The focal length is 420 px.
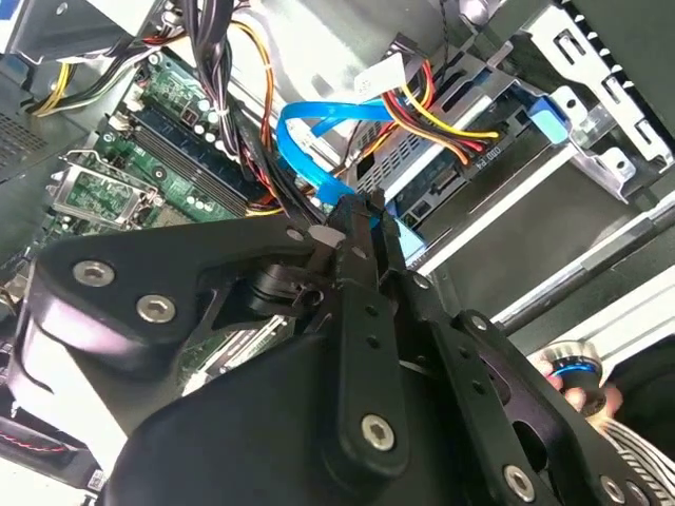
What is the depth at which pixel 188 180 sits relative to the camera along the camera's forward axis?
0.323 metres

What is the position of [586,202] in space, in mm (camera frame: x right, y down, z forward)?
(132, -25, 217)

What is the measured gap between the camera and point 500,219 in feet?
0.938

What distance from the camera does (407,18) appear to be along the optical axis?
0.282m

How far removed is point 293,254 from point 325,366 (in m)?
0.036

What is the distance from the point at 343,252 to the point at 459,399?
0.162 ft

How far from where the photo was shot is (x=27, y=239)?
1.200ft

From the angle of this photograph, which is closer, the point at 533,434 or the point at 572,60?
the point at 533,434

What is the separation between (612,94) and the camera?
0.145m

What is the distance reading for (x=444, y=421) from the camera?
80 millimetres

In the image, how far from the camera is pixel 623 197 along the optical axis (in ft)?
0.575

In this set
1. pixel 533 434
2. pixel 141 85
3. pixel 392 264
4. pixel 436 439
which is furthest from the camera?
pixel 141 85

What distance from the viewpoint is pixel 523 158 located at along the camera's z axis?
17.6 centimetres

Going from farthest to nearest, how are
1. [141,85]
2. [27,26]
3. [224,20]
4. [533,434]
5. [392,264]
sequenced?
1. [141,85]
2. [224,20]
3. [27,26]
4. [392,264]
5. [533,434]

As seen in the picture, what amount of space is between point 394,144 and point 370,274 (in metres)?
0.135

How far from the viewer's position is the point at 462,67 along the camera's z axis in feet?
0.725

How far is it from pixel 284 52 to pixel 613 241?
238mm

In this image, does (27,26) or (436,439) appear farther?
(27,26)

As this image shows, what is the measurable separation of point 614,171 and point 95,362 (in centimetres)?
19.2

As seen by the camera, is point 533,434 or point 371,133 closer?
point 533,434

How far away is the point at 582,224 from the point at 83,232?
0.371 meters

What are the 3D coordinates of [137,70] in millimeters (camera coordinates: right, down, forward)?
(-136, -125, 286)

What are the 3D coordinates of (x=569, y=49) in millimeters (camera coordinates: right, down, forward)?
(78, -67, 138)
